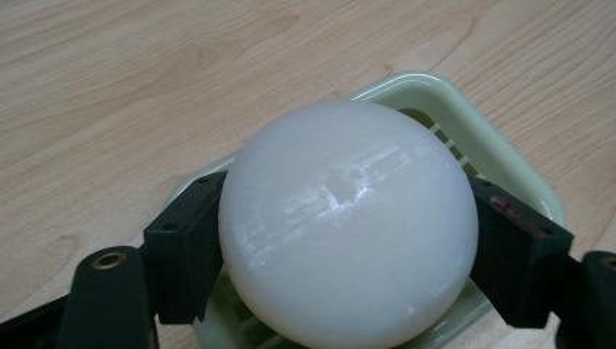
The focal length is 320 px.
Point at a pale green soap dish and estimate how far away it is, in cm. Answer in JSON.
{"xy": [417, 93], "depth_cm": 12.6}
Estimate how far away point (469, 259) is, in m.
0.073
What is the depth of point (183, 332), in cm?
9.8
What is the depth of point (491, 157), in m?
0.114
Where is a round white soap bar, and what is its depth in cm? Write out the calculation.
Location: (347, 215)
Edge pixels: (220, 225), (477, 225)
Size in pixels = 477 - 220 = 257 px
Physical size ~ 6.1 cm
Depth = focal length * physical size / size in pixels = 320 * 6.1 / 257 = 7.6 cm
